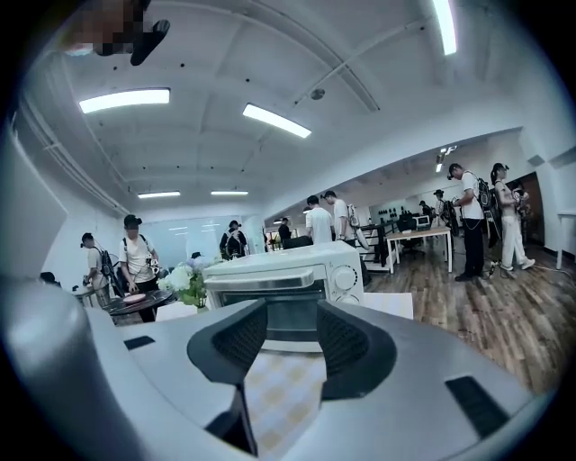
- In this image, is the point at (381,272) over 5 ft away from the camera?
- yes
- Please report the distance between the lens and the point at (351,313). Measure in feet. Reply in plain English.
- Looks like 0.2 ft.
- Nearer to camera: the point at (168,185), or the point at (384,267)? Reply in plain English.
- The closer one is the point at (384,267).
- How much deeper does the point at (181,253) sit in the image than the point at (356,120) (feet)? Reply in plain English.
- Around 4.1 ft deeper.
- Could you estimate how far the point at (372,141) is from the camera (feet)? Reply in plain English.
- 8.8 ft from the camera.
